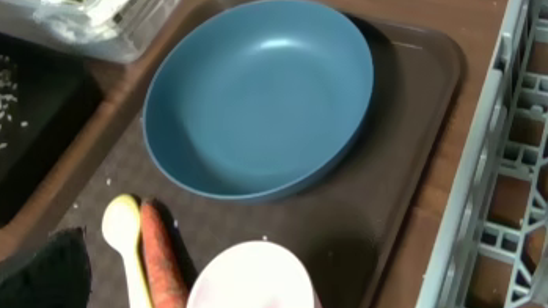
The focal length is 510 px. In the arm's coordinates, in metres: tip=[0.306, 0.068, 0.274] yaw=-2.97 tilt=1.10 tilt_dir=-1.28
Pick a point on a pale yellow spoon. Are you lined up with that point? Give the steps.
Pale yellow spoon: at (120, 225)
Where the gripper would land if lowered straight down: below the picture
Error right in the picture ≈ -0.245 m
Error up in the picture ≈ 0.136 m
Picture right, in the arm's axes = (cos(yaw), sin(yaw)) = (cos(-2.97), sin(-2.97)) = (-0.985, -0.171)
Picture up, in the arm's axes = (-sin(yaw), cos(yaw)) = (0.171, -0.985)
Move = error right × picture right + error up × picture up = -0.245 × (-0.985, -0.171) + 0.136 × (0.171, -0.985) = (0.265, -0.092) m
New position = tip + move = (0.306, 0.068) + (0.265, -0.092) = (0.571, -0.024) m
Distance to move = √(0.265² + (-0.092)²) = 0.281 m
Lined up (within 0.02 m)? 0.281 ≥ 0.02, so no
